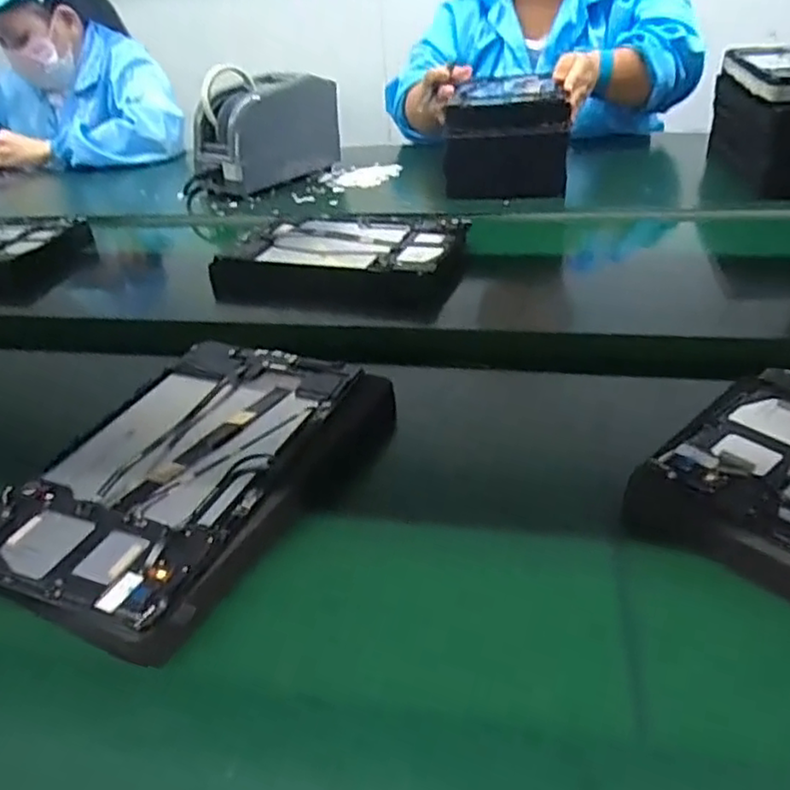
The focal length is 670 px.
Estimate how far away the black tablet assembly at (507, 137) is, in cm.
93.7
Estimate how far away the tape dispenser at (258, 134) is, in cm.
100.7
